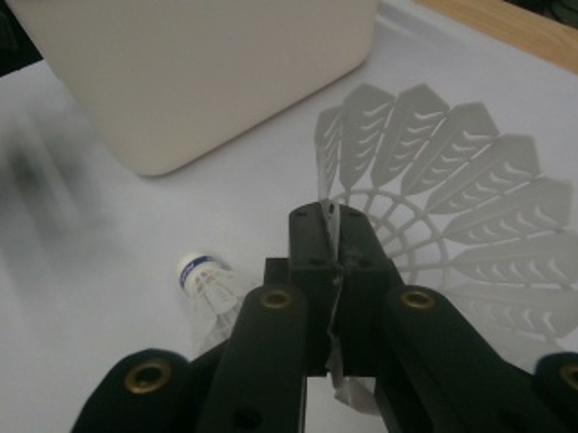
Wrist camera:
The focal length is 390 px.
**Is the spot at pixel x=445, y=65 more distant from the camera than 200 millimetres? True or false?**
true

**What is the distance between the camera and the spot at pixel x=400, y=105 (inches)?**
approx. 4.8 inches

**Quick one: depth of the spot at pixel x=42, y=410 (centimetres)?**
approx. 21.3 centimetres

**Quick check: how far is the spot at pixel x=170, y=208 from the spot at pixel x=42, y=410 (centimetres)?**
approx. 14.2 centimetres

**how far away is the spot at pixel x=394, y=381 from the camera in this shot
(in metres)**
approx. 0.069 metres

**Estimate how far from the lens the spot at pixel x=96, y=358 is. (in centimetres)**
approx. 22.6 centimetres

